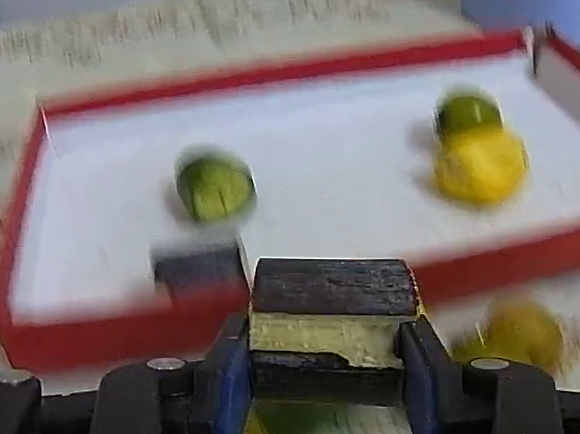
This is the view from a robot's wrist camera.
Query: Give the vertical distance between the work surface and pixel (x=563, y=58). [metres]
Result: 0.029
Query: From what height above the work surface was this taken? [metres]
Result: 0.197
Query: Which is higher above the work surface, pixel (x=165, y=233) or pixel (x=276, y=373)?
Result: pixel (x=276, y=373)
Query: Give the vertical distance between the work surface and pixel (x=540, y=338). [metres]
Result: 0.022
